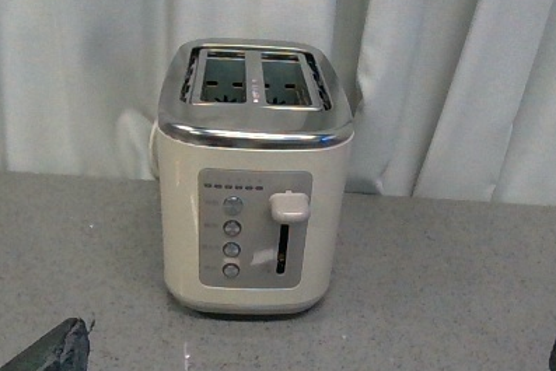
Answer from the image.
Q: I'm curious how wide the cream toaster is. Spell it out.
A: Fourteen centimetres.
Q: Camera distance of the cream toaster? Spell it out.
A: Forty centimetres.
